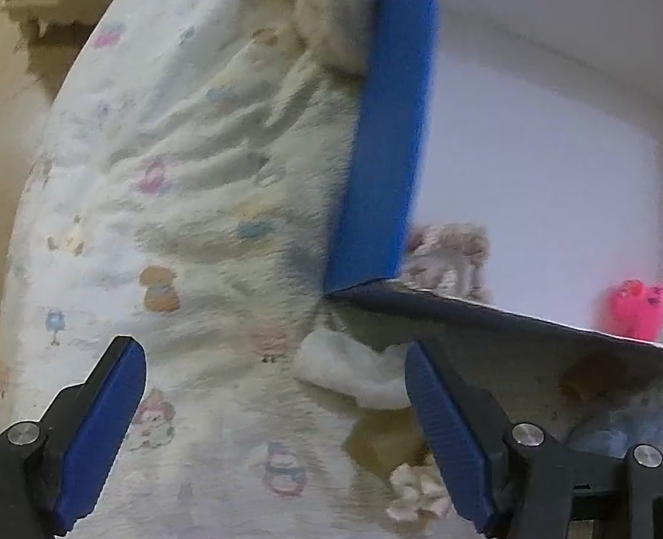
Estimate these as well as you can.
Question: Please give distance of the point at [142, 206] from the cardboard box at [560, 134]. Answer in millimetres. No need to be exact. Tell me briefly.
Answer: I'd say 288 mm.

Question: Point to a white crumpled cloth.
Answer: [354, 369]

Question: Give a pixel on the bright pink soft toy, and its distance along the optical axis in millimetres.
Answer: [639, 307], 257 mm

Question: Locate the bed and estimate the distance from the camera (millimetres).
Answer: [207, 193], 249 mm

